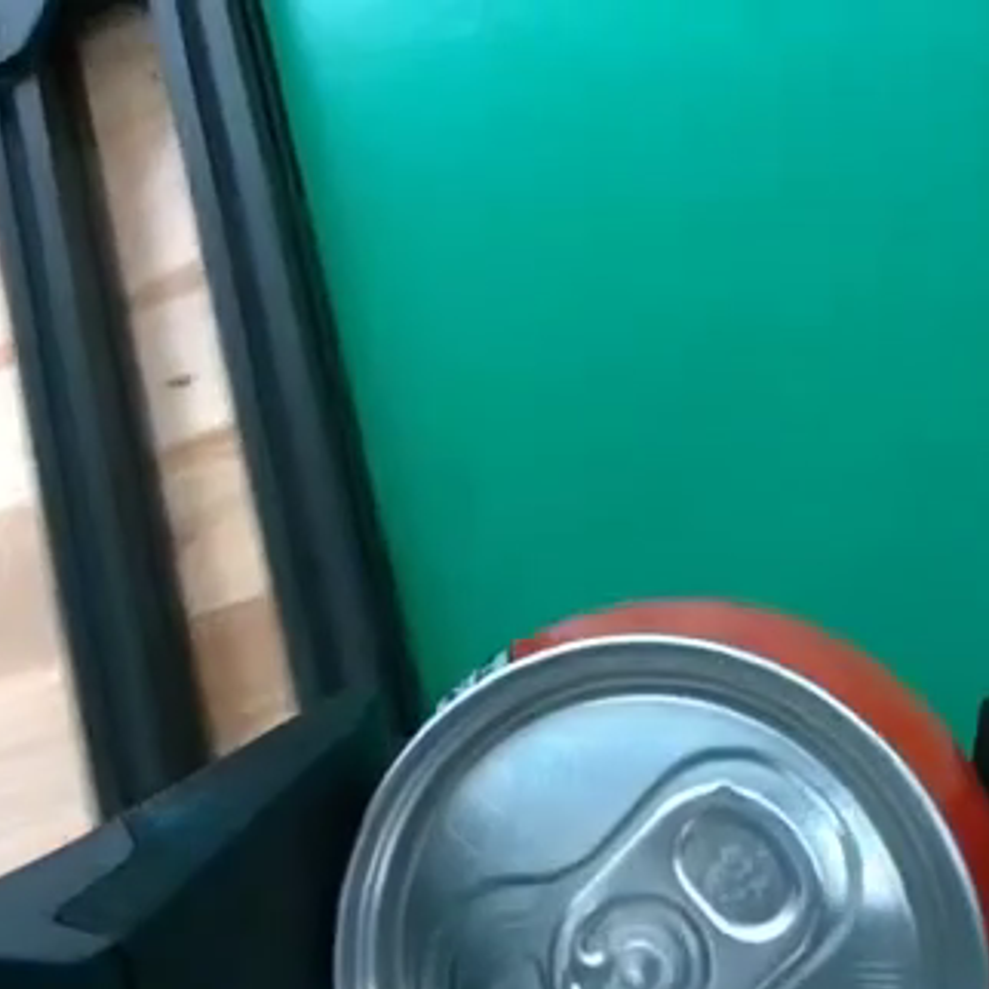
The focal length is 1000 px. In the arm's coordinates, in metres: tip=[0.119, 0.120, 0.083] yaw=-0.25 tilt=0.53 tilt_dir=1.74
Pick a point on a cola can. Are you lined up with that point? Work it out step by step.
Cola can: at (683, 907)
Going straight down, the gripper lands at: (683, 733)
Error right in the picture ≈ 0.004 m
Error up in the picture ≈ -0.012 m
Picture right, in the arm's axes = (cos(yaw), sin(yaw)) = (cos(-0.25), sin(-0.25)) = (0.969, -0.247)
Picture up, in the arm's axes = (-sin(yaw), cos(yaw)) = (0.247, 0.969)
Move = error right · picture right + error up · picture up = 0.004 · (0.969, -0.247) + (-0.012) · (0.247, 0.969) = (0.001, -0.013) m
New position = tip + move = (0.119, 0.120) + (0.001, -0.013) = (0.120, 0.107) m
Distance to move = √(0.001² + (-0.013)²) = 0.013 m
Lined up (within 0.02 m)? 0.013 < 0.02, so yes
